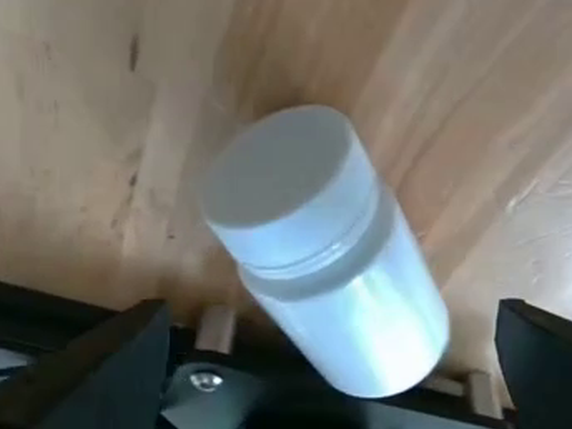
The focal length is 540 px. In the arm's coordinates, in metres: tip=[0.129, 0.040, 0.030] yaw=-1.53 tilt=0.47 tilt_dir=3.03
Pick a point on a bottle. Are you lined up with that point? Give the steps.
Bottle: at (320, 251)
Spot straight below the gripper: (343, 293)
Error right in the picture ≈ -0.006 m
Error up in the picture ≈ 0.010 m
Picture right, in the arm's axes = (cos(yaw), sin(yaw)) = (cos(-1.53), sin(-1.53)) = (0.041, -0.999)
Picture up, in the arm's axes = (-sin(yaw), cos(yaw)) = (0.999, 0.041)
Move = error right × picture right + error up × picture up = -0.006 × (0.041, -0.999) + 0.010 × (0.999, 0.041) = (0.010, 0.006) m
New position = tip + move = (0.129, 0.040) + (0.010, 0.006) = (0.139, 0.046) m
Distance to move = √(0.010² + 0.006²) = 0.012 m
Lined up (within 0.02 m)? 0.012 < 0.02, so yes
